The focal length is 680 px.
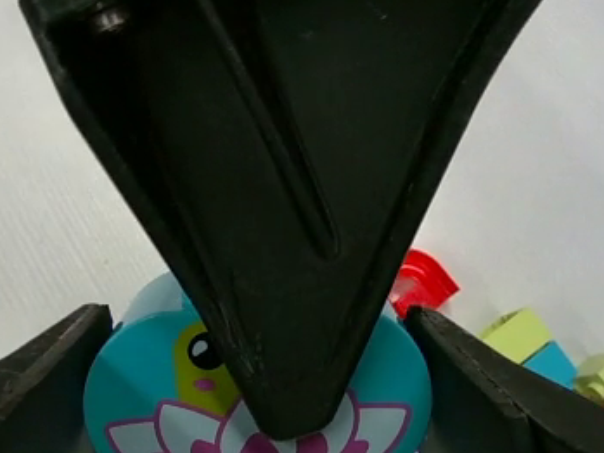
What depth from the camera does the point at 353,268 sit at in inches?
4.12

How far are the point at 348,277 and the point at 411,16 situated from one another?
3.9 centimetres

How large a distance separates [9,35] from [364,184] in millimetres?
346

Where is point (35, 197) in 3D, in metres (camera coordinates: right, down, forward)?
(-0.142, -0.015, 0.354)

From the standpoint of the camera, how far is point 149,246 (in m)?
0.35

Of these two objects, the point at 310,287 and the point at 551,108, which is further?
the point at 551,108

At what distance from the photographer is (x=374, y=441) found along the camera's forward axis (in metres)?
0.12

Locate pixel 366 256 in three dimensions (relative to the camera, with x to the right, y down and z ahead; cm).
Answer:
(1.0, 0.5, 10.4)

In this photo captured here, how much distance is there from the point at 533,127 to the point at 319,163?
1.100 ft

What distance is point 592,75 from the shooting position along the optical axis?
0.42 metres

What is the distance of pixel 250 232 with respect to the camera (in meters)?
0.10

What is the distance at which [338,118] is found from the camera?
0.10 m

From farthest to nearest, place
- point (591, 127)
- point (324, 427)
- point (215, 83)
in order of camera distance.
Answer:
point (591, 127) > point (324, 427) > point (215, 83)

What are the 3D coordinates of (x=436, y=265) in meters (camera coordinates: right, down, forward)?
(0.069, 0.020, 0.355)

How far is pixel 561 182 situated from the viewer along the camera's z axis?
39.5 centimetres

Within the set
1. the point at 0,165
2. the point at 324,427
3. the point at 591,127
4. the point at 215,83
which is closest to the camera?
the point at 215,83

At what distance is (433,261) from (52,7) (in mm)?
294

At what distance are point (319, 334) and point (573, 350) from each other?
11.75 inches

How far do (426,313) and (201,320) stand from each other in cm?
4.6

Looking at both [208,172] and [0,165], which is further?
[0,165]

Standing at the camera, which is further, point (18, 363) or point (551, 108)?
point (551, 108)

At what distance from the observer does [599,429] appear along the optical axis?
81mm

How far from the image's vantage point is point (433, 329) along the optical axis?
0.413ft
